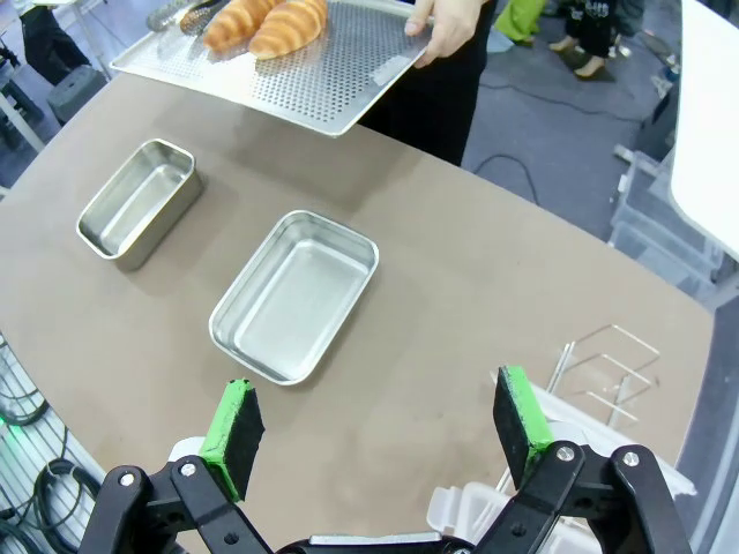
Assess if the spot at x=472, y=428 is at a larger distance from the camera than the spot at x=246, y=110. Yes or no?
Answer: No.
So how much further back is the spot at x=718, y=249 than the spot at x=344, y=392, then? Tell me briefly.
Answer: Approximately 38.4in.
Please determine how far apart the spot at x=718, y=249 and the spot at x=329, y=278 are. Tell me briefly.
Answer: Around 73.8in, point to point.
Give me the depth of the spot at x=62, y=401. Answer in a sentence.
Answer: That's 17.6in.
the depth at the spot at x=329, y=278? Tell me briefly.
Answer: Roughly 19.8in.
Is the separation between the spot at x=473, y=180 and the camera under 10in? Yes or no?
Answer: No.
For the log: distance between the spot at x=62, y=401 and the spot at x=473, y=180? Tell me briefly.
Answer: Estimated: 25.3in.
